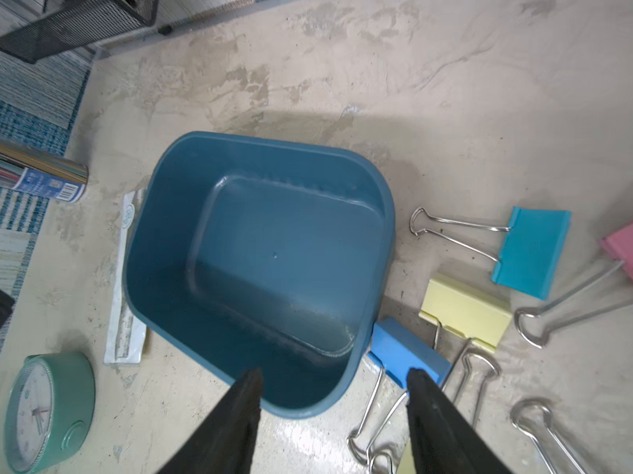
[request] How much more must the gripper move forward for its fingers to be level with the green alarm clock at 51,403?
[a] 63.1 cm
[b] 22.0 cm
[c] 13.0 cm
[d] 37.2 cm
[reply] [c] 13.0 cm
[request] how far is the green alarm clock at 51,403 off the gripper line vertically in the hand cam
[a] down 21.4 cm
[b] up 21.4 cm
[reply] [a] down 21.4 cm
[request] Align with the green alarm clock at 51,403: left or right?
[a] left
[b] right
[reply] [a] left
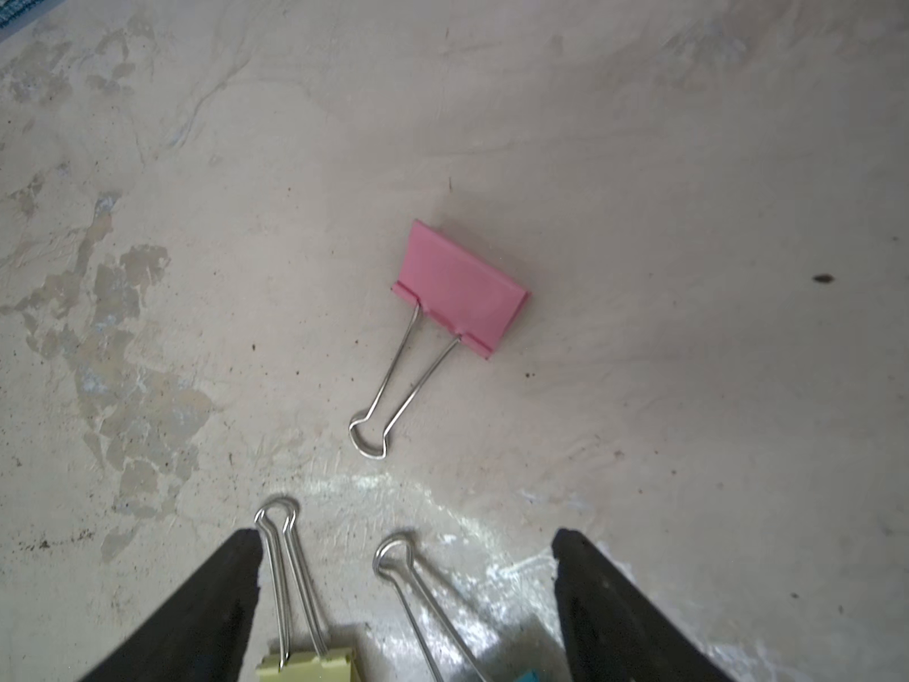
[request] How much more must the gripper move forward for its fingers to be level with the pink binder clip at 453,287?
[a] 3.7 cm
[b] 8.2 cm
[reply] [b] 8.2 cm
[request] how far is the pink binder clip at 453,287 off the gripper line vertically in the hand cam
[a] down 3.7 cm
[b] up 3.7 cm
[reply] [b] up 3.7 cm
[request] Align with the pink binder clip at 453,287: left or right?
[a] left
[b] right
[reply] [b] right
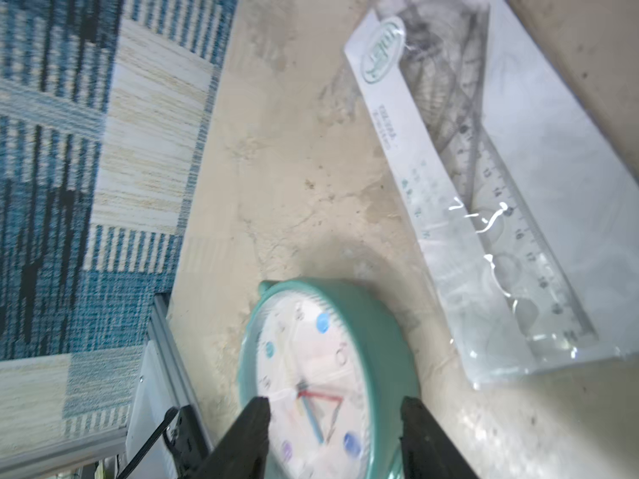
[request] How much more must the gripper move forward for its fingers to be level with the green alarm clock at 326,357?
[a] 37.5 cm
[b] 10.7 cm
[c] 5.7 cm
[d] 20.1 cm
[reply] [c] 5.7 cm
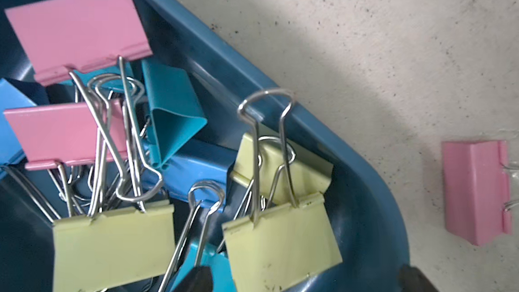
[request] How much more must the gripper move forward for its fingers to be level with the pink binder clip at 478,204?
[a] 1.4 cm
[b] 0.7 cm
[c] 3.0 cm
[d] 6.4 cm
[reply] [d] 6.4 cm
